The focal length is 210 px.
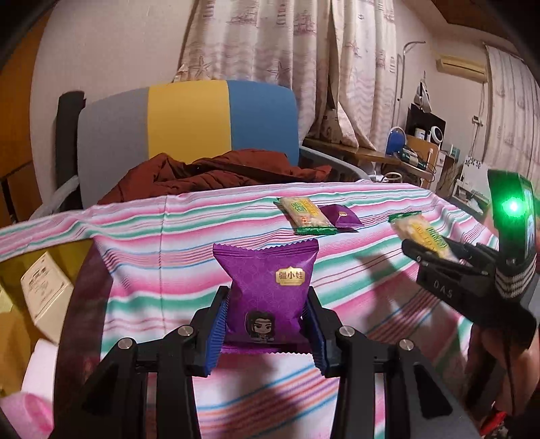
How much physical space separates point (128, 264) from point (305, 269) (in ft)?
0.638

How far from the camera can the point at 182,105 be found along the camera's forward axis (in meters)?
0.721

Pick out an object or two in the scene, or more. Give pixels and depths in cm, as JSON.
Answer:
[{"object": "striped table", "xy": [142, 236], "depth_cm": 24.7}, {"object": "purple snack packet", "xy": [267, 287], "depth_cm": 10.5}]

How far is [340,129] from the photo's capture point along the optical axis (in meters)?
1.061

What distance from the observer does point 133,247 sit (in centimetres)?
22.5

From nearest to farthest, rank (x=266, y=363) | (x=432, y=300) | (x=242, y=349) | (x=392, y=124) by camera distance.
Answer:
1. (x=242, y=349)
2. (x=266, y=363)
3. (x=432, y=300)
4. (x=392, y=124)

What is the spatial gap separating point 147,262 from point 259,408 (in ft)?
0.609

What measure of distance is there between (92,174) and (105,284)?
83.7cm

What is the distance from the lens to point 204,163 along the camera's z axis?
1.701 feet

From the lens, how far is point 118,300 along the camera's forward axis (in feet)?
0.514

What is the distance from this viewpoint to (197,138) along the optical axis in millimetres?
796

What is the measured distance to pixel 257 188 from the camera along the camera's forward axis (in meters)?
0.428

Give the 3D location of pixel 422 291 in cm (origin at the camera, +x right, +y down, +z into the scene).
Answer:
(19.1, 6.7, 19.2)

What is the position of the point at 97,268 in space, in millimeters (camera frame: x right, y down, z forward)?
(-159, 31, 147)

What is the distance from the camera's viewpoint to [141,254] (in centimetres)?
21.7

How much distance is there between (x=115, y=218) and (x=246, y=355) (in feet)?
1.011

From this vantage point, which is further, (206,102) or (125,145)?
(206,102)

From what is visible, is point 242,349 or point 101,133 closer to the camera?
point 242,349
